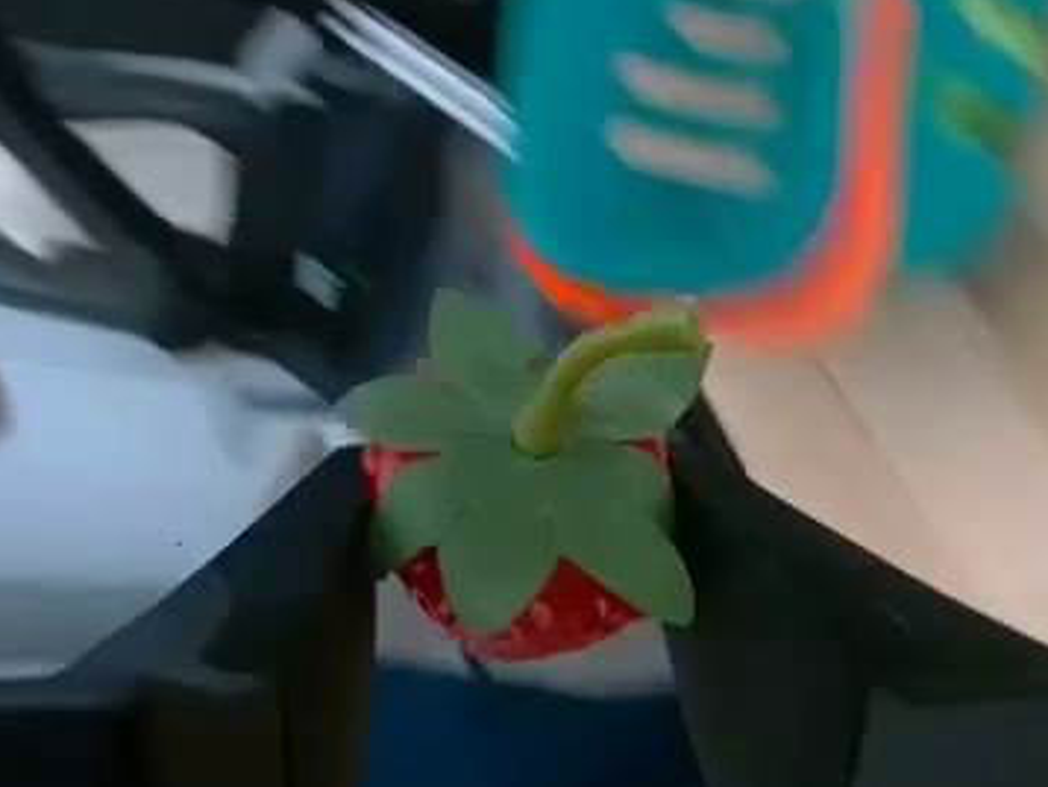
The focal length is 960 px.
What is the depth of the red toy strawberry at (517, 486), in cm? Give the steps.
Real size ≈ 3.3 cm
Opposite edges: (507, 660), (526, 343)
Size in pixels = √((526 − 507)² + (660 − 343)²) = 318 px
Depth = focal length × real size / size in pixels = 960 × 3.3 / 318 = 10.0 cm
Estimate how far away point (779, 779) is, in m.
0.072
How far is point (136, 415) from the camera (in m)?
3.203
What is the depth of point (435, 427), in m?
0.097
